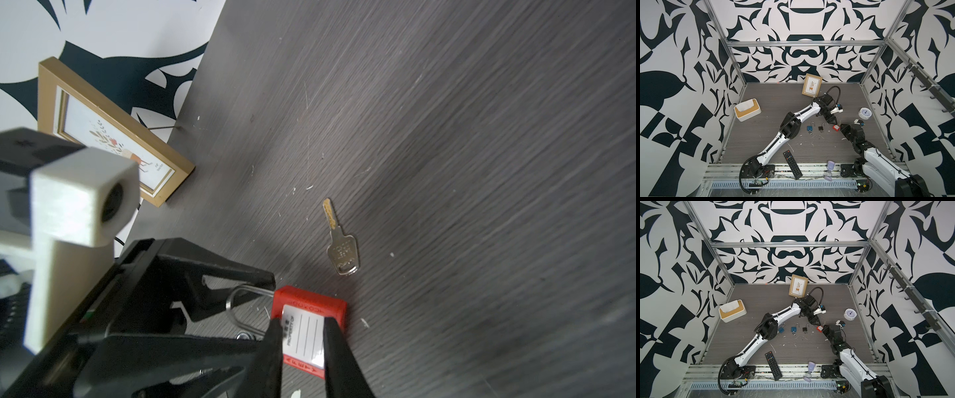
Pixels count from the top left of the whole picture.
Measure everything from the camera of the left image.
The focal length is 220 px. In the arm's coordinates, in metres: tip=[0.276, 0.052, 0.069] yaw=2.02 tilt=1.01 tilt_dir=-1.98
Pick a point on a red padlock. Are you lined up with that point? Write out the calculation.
Red padlock: at (311, 302)
Spot straight below the gripper: (370, 306)
Error right in the picture ~ -0.028 m
Error up in the picture ~ 0.002 m
Picture right, in the arm's axes = (cos(yaw), sin(yaw)) = (cos(2.02), sin(2.02)) = (-0.434, 0.901)
Picture up, in the arm's axes = (-sin(yaw), cos(yaw)) = (-0.901, -0.434)
Move = error right * picture right + error up * picture up = -0.028 * (-0.434, 0.901) + 0.002 * (-0.901, -0.434) = (0.010, -0.026) m
Goal = tip + move = (0.276, 0.052) + (0.010, -0.026) = (0.286, 0.026) m
Length of the move = sqrt(0.010**2 + (-0.026)**2) = 0.028 m
Lined up (within 0.02 m)? 0.028 >= 0.02, so no
